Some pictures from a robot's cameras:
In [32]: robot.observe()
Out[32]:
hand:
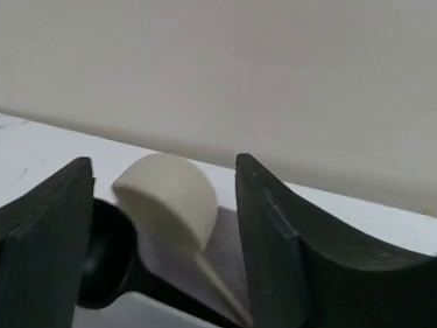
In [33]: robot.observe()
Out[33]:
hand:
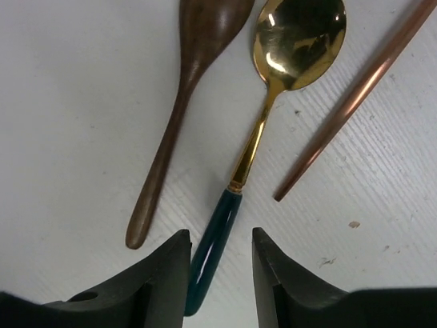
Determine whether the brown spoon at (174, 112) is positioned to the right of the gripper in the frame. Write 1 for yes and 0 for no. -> 0
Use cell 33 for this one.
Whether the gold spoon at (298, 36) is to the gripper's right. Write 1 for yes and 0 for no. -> 1
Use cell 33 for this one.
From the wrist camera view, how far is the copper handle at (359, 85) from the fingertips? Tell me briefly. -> Around 99 mm to the copper handle at (359, 85).
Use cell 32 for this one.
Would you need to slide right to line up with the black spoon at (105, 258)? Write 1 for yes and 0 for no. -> 0
